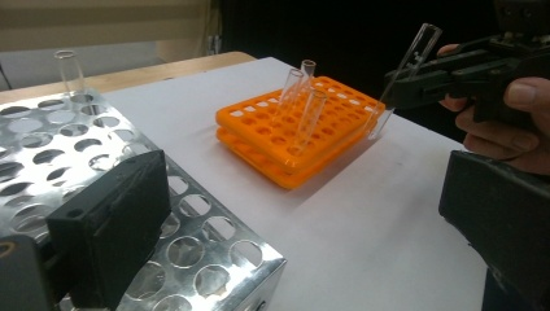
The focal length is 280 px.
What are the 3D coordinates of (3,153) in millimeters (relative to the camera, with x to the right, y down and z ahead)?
(-177, -1, 182)

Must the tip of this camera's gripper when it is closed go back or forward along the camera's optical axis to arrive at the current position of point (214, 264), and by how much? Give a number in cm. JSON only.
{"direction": "forward", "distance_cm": 3.8}

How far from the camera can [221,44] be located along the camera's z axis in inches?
59.17

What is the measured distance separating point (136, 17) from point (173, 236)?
1669mm

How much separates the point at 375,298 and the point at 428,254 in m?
0.087

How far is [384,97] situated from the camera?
0.760 feet

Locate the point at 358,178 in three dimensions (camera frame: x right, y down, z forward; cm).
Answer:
(10.6, 2.9, 35.6)

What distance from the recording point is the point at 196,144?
1.143 ft

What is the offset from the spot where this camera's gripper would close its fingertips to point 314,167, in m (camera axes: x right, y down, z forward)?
(0.035, 0.012, 0.205)

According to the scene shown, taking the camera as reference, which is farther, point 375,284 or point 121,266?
point 375,284

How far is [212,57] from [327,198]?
473mm

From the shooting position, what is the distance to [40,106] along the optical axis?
0.749 feet

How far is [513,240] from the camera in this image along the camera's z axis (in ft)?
0.224

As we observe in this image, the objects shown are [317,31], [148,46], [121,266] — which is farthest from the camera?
[148,46]

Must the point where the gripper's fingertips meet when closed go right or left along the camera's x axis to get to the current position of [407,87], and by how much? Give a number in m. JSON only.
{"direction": "right", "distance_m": 0.094}

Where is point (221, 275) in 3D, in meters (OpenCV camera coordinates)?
(-0.028, 0.062, 0.146)

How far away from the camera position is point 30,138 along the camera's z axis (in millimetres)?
198

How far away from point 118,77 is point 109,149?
0.353 metres

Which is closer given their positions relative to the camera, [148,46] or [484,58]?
[484,58]

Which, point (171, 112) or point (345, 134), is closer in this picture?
point (345, 134)

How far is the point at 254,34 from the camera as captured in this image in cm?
143.8

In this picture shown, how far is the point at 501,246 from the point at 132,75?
1.837 feet

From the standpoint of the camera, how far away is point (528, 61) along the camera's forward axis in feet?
0.647

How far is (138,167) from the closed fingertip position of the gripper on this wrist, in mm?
59

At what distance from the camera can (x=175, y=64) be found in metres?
0.576

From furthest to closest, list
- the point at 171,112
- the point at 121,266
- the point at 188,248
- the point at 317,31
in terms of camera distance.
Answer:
the point at 317,31
the point at 171,112
the point at 188,248
the point at 121,266

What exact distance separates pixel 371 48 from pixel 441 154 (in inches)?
31.24
